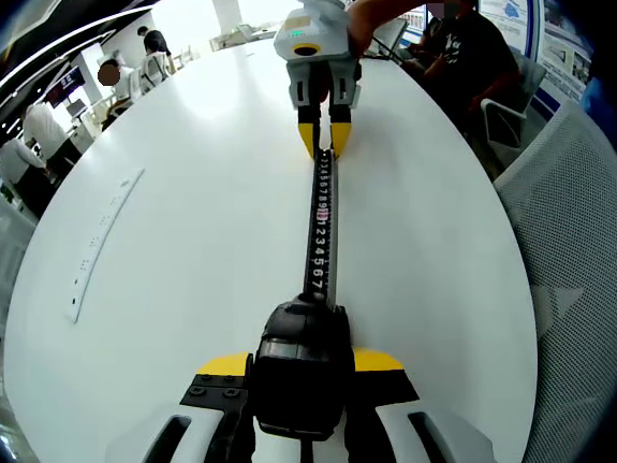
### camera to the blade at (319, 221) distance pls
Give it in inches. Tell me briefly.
The blade at (319, 221) sits about 8.4 inches away.

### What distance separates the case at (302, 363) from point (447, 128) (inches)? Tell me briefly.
approx 16.3 inches

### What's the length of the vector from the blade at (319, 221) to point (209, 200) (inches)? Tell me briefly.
I get 5.5 inches.

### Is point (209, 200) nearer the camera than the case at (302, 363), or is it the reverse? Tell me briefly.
The case at (302, 363) is in front.

